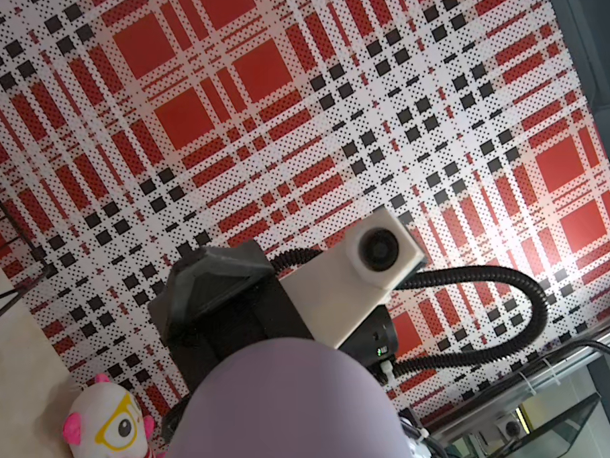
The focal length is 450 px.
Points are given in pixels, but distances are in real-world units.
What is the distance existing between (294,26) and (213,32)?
12.3 cm

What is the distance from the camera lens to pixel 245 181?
730 mm

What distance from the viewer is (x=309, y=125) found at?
28.75 inches

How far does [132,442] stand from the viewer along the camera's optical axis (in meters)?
0.59

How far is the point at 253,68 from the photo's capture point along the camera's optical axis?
0.71 m

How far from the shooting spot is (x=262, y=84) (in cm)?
71.3

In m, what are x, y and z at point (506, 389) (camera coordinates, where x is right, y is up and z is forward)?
(0.360, -0.270, 0.820)

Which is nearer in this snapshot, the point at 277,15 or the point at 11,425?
the point at 11,425

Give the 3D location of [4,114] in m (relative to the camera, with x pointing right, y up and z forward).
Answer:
(-0.457, 0.162, 0.673)

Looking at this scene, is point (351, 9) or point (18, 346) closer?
point (18, 346)

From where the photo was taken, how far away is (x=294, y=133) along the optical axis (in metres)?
0.73

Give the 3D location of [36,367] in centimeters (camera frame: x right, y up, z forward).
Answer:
(-37.1, -17.8, 60.0)

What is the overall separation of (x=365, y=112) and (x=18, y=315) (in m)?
0.59

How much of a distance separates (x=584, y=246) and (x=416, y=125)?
366mm

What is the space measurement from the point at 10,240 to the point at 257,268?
0.65 metres

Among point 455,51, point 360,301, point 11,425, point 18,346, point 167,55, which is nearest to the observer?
point 360,301

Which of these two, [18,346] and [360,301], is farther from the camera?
[18,346]

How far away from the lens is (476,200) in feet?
2.56

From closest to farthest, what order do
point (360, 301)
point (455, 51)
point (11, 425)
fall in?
point (360, 301), point (11, 425), point (455, 51)

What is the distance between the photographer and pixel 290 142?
2.396ft

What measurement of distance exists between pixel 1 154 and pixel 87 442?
1.398 ft

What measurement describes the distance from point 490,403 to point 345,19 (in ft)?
2.16

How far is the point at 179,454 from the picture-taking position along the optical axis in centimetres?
9.6
